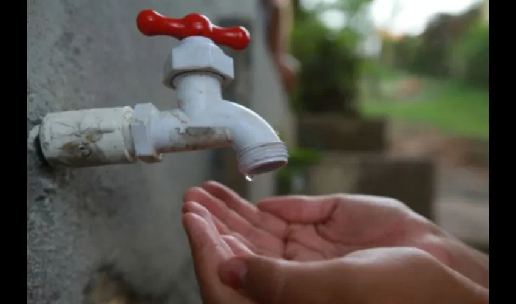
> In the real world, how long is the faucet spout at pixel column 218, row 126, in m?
0.078 metres.
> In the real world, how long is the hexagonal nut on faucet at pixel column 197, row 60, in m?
0.033 metres.
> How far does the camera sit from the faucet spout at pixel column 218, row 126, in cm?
31.0 centimetres.
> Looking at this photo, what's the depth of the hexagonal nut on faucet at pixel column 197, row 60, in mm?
306 millimetres.
